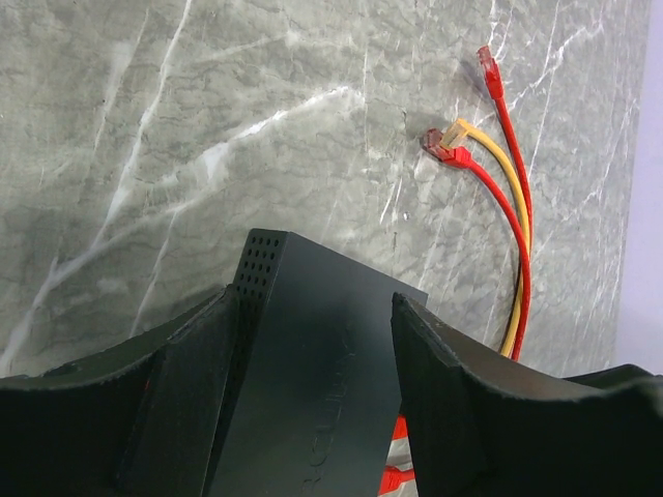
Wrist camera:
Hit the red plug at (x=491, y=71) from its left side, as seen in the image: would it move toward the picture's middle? no
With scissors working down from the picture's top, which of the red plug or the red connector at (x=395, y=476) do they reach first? the red plug
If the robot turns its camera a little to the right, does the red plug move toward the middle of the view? yes
